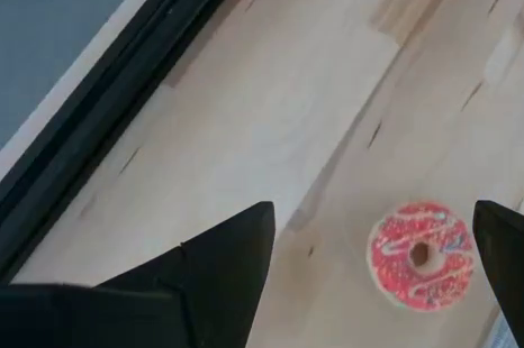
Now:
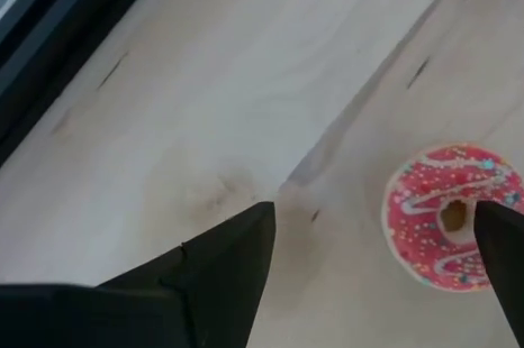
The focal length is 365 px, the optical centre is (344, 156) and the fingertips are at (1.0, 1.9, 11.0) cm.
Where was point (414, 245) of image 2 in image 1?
[393, 278]
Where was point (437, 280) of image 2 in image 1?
[411, 302]
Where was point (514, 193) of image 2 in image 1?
[460, 235]
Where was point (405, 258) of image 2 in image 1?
[386, 288]
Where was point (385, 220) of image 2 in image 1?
[369, 260]
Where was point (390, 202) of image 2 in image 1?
[373, 247]
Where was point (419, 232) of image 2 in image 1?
[396, 268]
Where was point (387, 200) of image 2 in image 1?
[370, 245]
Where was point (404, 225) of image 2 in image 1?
[384, 263]
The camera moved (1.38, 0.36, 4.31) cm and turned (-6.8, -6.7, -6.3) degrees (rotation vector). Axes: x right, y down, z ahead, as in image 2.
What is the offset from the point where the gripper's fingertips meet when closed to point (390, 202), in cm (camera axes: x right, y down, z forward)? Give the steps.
Match in image 1: (373, 247)
Lens distortion: small
Without the rotation = (373, 247) rotated by (6.8, 6.7, 6.3) degrees = (408, 208)
Shift in x = 408 - 390 = 18 px
Pixels from centre = 408 - 344 = 64 px
Depth = (focal length · move right - pixels from centre · move ahead) / shift = (365 · 1.38 - 64 · 4.31) / 18 = (503.7 - 275.84) / 18 = 227.86 / 18 = 12.7 cm
Right of the camera = (x - centre x) · depth / focal length = (390 - 344) · 12.7 / 365 = 1.6 cm
Down from the camera = (y - centre y) · depth / focal length = (202 - 156) · 12.7 / 365 = 1.6 cm
Offset = (right, down, depth) - fingertips = (1.6, 1.6, 12.7) - (1.0, 1.9, 11.0) = (0.6, -0.3, 1.7) cm
Would the fingertips close on that exact spot? no
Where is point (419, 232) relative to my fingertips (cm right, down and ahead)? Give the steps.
Match in image 1: (396, 268)
Lens distortion: small
Without the rotation = (396, 268) rotated by (6.8, 6.7, 6.3) degrees = (428, 231)
Shift in x = 428 - 419 = 9 px, too small to triangulate
Depth ≈ 12.8 cm
Right of the camera = (x - centre x) · depth / focal length = (419 - 344) · 12.8 / 365 = 2.6 cm
Down from the camera = (y - centre y) · depth / focal length = (232 - 156) · 12.8 / 365 = 2.7 cm
Offset = (right, down, depth) - fingertips = (2.6, 2.7, 12.8) - (1.0, 1.9, 11.0) = (1.6, 0.8, 1.8) cm
Would the fingertips close on that exact spot? maybe
